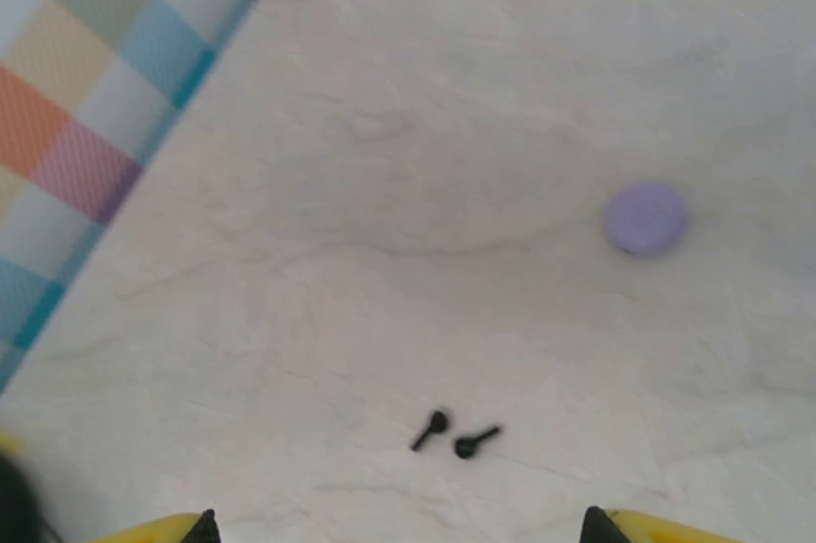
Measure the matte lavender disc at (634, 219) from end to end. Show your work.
Actual size ≈ 5.2 cm
Edge pixels: (603, 219), (688, 219)
Size in the image = 688 - 603 = 85 px
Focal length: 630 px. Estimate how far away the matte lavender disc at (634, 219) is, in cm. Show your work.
Distance = focal length * actual size / size in the image = 630 * 5.2 / 85 = 38.5 cm
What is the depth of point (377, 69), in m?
0.60
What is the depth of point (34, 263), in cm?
72.2
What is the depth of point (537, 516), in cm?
37.4
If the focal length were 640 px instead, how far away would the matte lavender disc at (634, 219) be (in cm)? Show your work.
Distance = focal length * actual size / size in the image = 640 * 5.2 / 85 = 39.2 cm
